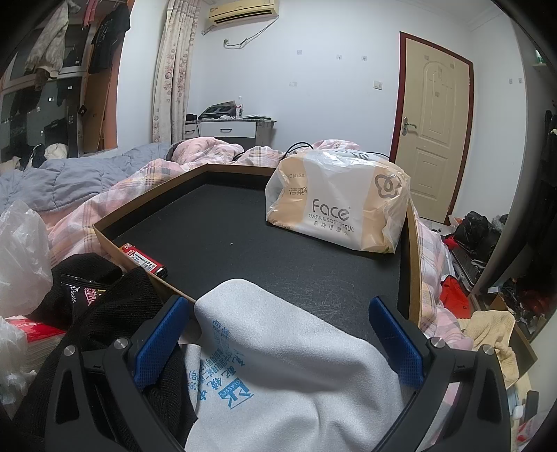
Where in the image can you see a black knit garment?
(115, 313)

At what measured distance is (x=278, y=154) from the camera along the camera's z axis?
21.32 inches

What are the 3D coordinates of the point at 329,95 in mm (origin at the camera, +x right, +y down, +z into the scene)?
(526, -1384, 1714)

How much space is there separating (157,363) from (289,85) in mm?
2321

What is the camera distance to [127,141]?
1.380 metres

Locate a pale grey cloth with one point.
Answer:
(279,365)

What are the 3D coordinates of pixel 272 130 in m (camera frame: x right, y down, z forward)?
(-0.035, -1.097, 2.014)

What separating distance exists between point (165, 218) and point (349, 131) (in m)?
2.077

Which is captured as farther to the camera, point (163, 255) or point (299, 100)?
point (299, 100)

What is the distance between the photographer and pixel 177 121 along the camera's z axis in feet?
5.515

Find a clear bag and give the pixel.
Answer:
[21, 250]

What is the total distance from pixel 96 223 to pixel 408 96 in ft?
7.734

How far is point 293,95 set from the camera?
5.925ft

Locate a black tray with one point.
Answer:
(244, 243)

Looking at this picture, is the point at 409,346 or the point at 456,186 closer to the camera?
the point at 409,346

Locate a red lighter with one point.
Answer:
(144, 261)

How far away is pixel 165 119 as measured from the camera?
1551 mm

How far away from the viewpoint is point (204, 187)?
32.1 cm

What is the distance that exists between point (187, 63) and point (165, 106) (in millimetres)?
574

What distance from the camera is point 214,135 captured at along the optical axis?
70.43 inches

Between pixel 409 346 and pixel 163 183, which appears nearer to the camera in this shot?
pixel 409 346

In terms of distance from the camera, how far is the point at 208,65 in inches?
70.83

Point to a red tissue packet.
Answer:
(31, 334)
